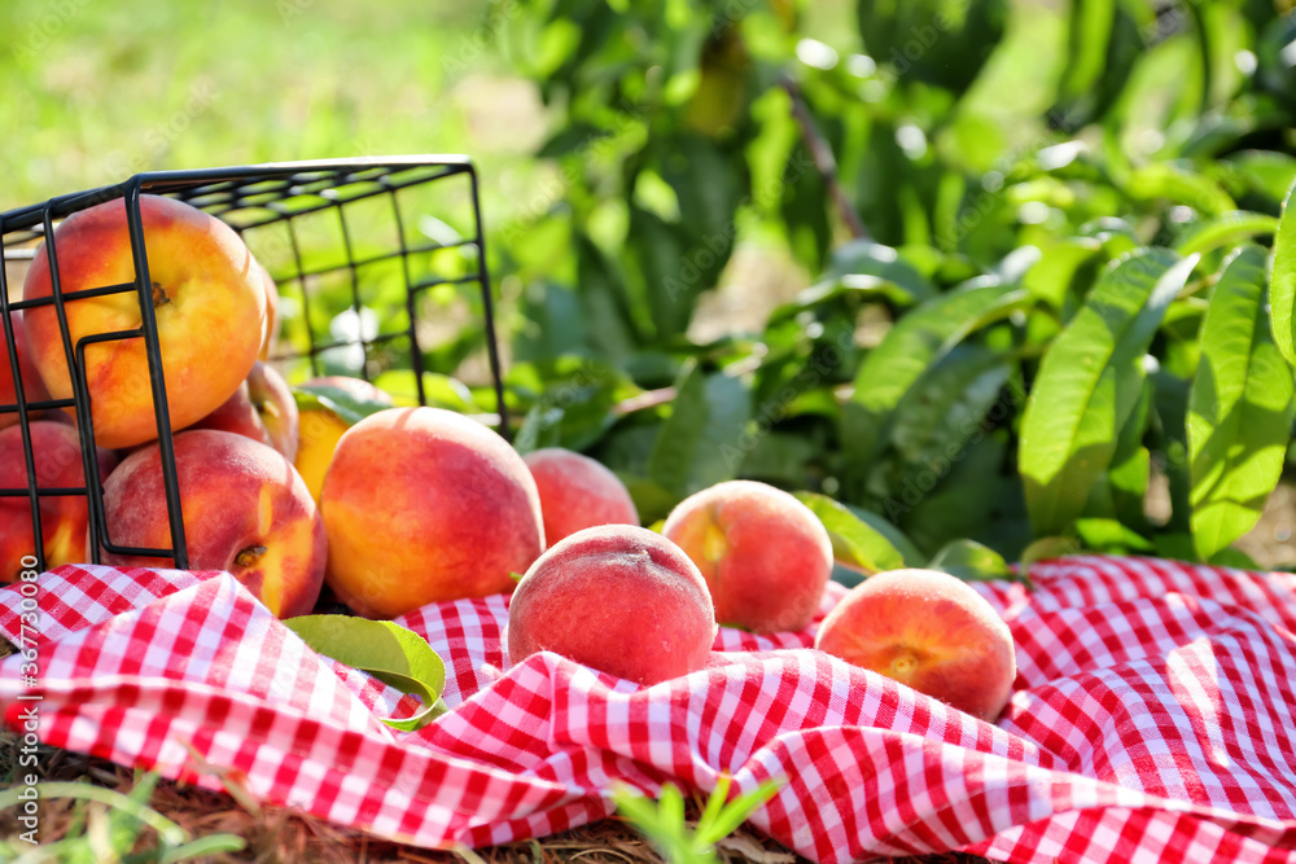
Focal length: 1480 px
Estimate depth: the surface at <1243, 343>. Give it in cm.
approximately 56.3 centimeters
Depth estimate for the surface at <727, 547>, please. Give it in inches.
approximately 20.3 inches
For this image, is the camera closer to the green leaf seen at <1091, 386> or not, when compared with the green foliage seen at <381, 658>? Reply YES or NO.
NO
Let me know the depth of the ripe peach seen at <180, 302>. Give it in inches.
approximately 18.0 inches
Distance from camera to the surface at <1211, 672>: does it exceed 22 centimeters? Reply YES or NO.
YES
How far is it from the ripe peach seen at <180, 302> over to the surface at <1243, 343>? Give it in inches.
approximately 15.2 inches
